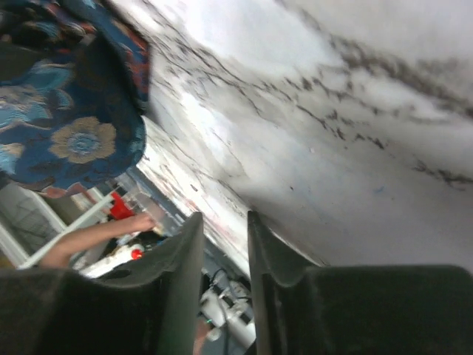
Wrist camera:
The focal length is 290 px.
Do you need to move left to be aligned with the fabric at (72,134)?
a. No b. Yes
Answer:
b
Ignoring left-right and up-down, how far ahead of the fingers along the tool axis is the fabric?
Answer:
9 mm
